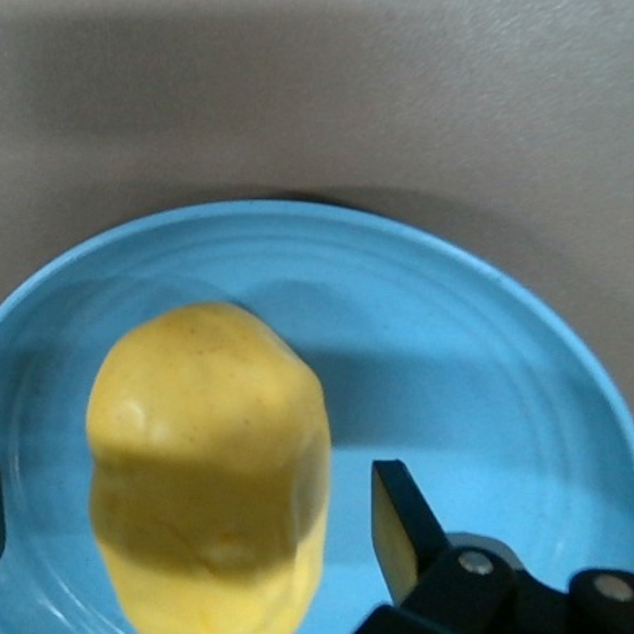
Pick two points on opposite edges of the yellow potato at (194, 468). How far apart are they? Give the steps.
True size ≈ 5.6 cm
Opposite edges: (96, 468), (328, 468)
Apparent size = 328 - 96 = 232 px
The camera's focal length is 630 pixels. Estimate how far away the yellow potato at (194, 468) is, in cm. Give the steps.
Distance = focal length · true size / apparent size = 630 · 5.6 / 232 = 15.2 cm
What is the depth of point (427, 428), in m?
0.18
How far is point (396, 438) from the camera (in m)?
0.18
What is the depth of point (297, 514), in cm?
14.6
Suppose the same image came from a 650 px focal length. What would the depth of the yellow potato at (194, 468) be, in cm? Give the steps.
Distance = focal length · true size / apparent size = 650 · 5.6 / 232 = 15.7 cm
